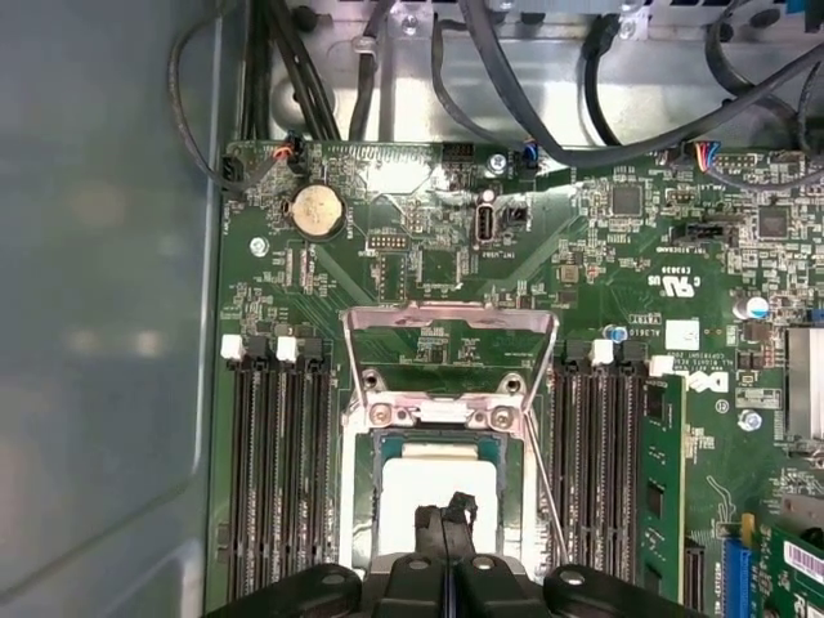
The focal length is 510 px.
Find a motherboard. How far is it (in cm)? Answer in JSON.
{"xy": [491, 321], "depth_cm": 20.1}
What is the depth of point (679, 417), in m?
0.168
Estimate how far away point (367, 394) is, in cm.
20.0
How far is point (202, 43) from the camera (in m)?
0.188
